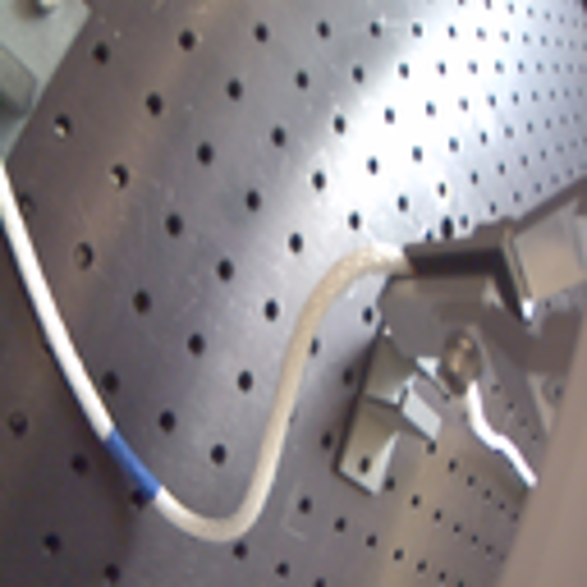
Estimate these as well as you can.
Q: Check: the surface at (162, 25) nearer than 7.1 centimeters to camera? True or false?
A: False
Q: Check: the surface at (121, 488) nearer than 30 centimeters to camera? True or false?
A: True
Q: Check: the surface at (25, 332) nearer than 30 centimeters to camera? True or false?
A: True
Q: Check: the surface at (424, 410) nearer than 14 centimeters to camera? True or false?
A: False
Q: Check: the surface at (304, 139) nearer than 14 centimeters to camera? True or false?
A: False
